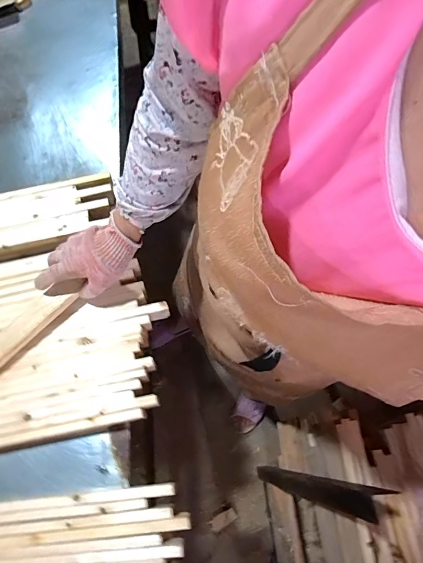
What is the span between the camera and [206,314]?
67.6 centimetres

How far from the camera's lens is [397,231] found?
20.2 centimetres

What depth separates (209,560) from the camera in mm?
909

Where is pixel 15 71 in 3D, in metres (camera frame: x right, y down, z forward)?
(-0.447, -0.447, 0.844)

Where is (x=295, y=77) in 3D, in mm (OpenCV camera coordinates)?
(35, -91, 203)

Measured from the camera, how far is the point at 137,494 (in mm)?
442

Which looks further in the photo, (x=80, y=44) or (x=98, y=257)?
(x=80, y=44)

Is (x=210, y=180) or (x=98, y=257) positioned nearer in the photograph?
(x=210, y=180)

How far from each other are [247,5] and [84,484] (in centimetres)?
55.5

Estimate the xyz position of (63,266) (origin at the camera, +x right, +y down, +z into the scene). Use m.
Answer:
(-0.221, -0.016, 0.505)

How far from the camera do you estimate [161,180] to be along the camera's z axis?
1.507ft

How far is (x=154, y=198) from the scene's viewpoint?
476mm

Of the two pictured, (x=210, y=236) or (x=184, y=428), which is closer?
(x=210, y=236)

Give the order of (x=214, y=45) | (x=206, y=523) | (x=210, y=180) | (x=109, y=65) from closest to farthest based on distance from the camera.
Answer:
(x=214, y=45), (x=210, y=180), (x=109, y=65), (x=206, y=523)

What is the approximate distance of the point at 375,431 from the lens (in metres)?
0.663

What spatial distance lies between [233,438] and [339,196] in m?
1.068

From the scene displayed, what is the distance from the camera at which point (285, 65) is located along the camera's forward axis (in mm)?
202

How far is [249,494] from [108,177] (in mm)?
997

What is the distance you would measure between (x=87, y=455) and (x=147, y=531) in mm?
151

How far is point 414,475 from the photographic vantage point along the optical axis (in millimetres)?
583

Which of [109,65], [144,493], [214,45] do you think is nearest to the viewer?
[214,45]

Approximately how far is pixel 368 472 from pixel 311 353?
452 mm

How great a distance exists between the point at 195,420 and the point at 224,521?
1.080 ft
